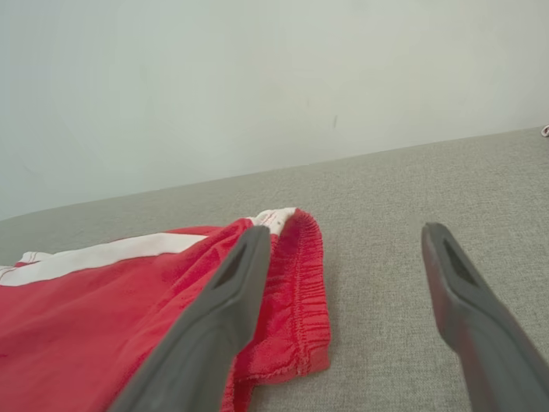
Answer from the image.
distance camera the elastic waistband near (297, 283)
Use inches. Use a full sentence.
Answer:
The z-distance from the camera to the elastic waistband near (297, 283) is 8.2 in.
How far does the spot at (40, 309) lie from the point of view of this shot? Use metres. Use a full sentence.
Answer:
The spot at (40, 309) lies at roughly 0.341 m from the camera.
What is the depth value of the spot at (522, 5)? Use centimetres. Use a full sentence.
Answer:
The spot at (522, 5) has a depth from the camera of 45.2 cm.
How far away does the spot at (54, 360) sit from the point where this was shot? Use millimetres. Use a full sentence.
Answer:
Relative to the camera, the spot at (54, 360) sits at a depth of 282 mm.
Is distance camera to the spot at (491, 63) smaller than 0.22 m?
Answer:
no
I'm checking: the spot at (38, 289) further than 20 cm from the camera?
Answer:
yes
